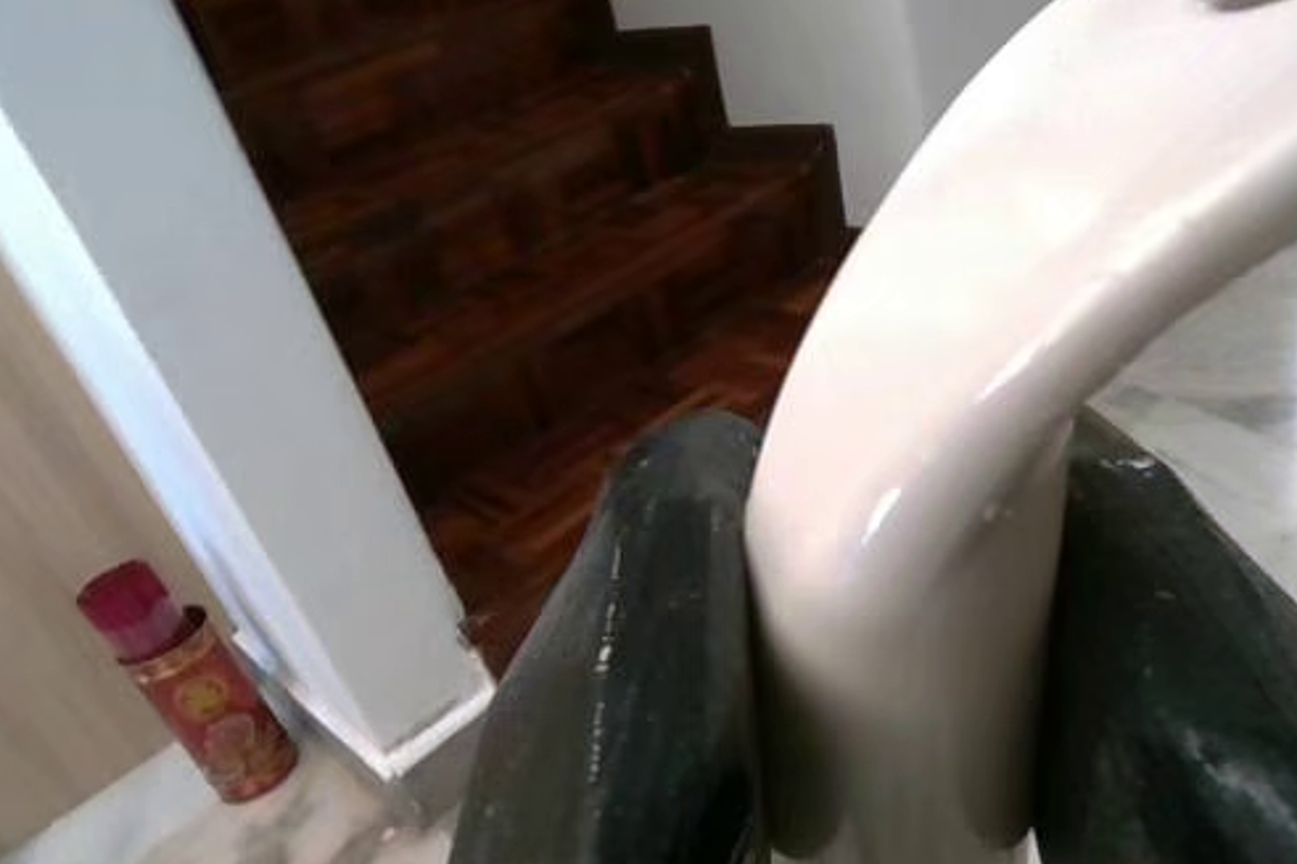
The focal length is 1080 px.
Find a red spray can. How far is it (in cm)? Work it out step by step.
Position in the image: (167, 646)
Opposite edges: (112, 568), (271, 786)
Size in pixels = √((271 − 112)² + (786 − 568)²) = 270 px
Physical size ≈ 30.8 cm
Depth = focal length × physical size / size in pixels = 1080 × 30.8 / 270 = 123.2 cm
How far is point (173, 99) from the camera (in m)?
0.844
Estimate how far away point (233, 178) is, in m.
0.878
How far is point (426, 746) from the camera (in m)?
1.122
